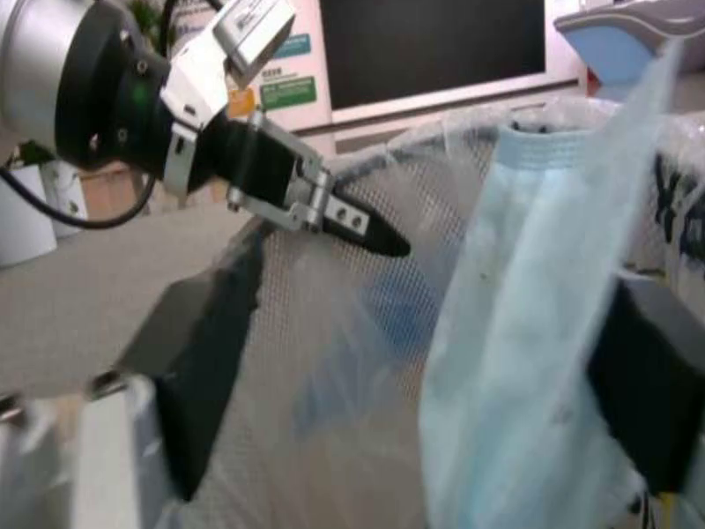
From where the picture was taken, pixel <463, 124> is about 23.8 cm away.
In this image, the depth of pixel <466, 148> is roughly 23.9 cm.
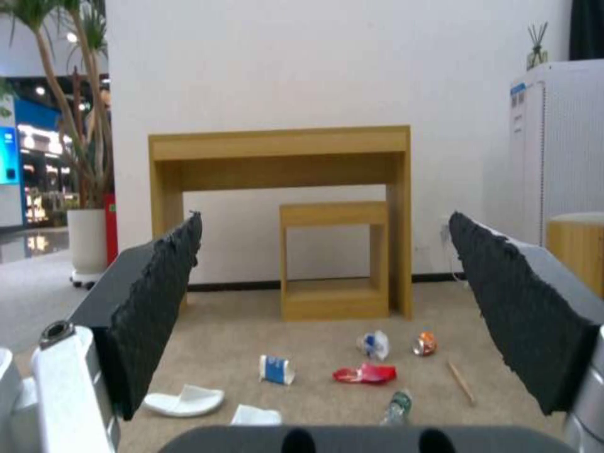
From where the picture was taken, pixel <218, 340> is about 147.2 cm away.
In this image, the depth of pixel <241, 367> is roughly 122.9 cm.
